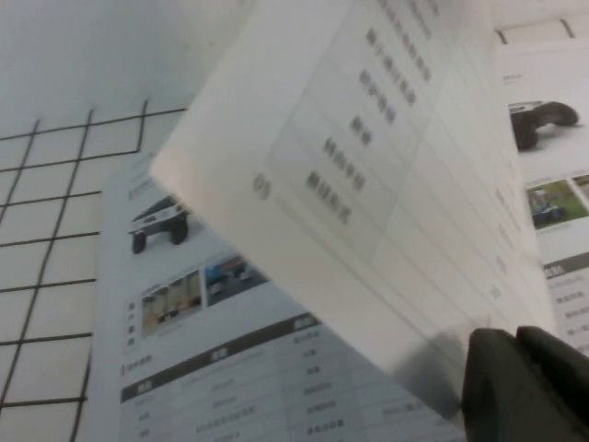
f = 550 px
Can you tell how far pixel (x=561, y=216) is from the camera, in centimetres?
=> Approximately 29.8 centimetres.
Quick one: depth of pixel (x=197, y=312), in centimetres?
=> It's about 29.6 centimetres away.
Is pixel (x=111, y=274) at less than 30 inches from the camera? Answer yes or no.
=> Yes
